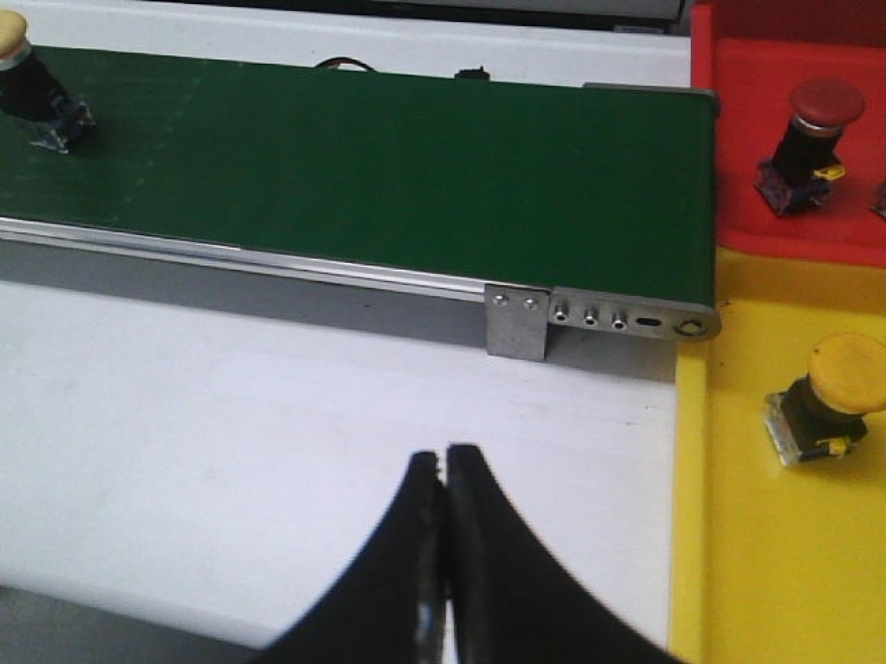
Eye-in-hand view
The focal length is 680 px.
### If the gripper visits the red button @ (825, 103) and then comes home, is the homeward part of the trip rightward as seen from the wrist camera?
No

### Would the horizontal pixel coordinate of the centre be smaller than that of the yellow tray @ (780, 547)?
Yes

